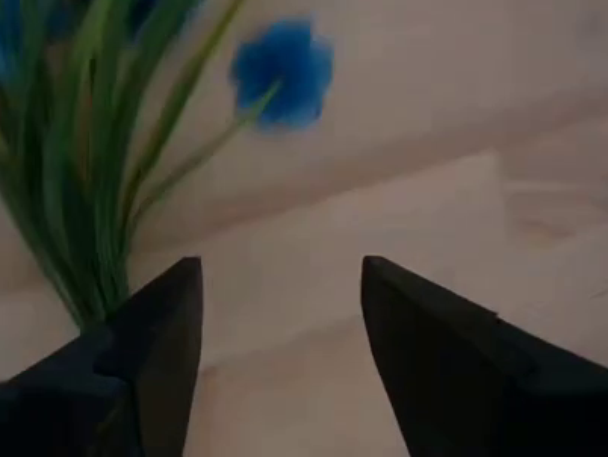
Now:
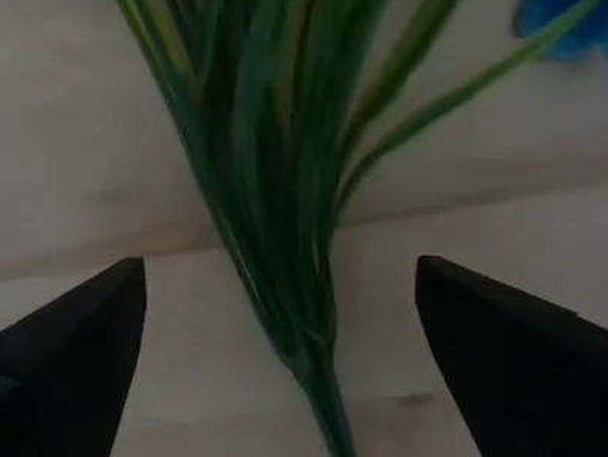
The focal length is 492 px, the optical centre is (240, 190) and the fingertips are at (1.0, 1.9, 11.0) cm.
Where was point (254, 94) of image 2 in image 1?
[59, 171]
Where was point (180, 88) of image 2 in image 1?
[3, 170]
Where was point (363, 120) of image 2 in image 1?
[137, 181]
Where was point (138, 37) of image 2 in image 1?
out of view
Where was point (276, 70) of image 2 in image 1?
[70, 149]
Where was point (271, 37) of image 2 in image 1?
[65, 126]
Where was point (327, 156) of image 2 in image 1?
[114, 206]
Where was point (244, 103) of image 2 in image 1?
[50, 174]
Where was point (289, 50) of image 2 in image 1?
[78, 137]
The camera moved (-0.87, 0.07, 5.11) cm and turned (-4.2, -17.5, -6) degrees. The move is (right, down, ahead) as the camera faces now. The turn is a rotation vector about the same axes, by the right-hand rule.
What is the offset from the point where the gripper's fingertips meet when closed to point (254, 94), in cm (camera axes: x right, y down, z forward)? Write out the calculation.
Match in image 1: (59, 171)
Lens distortion: small
With the camera's turn undone = (59, 171) rotated by (4.2, 17.5, 6) degrees = (221, 127)
Parallax in x = 221 - 254 = -33 px
Pixels from centre = 221 - 240 = -19 px
Depth = (focal length * move right - pixels from centre * move ahead) / parallax = (492 * (-0.87) - (-19) * 5.11) / (-33) = (-428.04 - (-97.09)) / (-33) = -330.95 / (-33) = 10.0 cm
Right of the camera = (x - centre x) * depth / focal length = (254 - 240) * 10.0 / 492 = 0.3 cm
Down from the camera = (y - centre y) * depth / focal length = (94 - 190) * 10.0 / 492 = -2.0 cm
From the fingertips = (right, down, depth) - fingertips = (0.3, -2.0, 10.0) - (1.0, 1.9, 11.0) = (-0.7, -3.9, -1.0) cm
If I closed now, would that point be between the fingertips? no
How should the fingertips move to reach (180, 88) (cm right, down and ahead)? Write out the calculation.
Match in image 1: (3, 170)
Lens distortion: small
With the camera's turn undone = (3, 170) rotated by (4.2, 17.5, 6) degrees = (173, 122)
Parallax in y = 122 - 88 = 34 px
Pixels from centre = 122 - 190 = -68 px
Depth = (focal length * move down - pixels from centre * move ahead) / parallax = (492 * 0.07 - (-68) * 5.11) / 34 = (34.44 - (-347.48)) / 34 = 381.92 / 34 = 11.2 cm
Right of the camera = (x - centre x) * depth / focal length = (180 - 240) * 11.2 / 492 = -1.4 cm
Down from the camera = (y - centre y) * depth / focal length = (88 - 190) * 11.2 / 492 = -2.3 cm
From the fingertips = (right, down, depth) - fingertips = (-1.4, -2.3, 11.2) - (1.0, 1.9, 11.0) = (-2.4, -4.2, 0.2) cm
If I closed now, would that point be between the fingertips? no
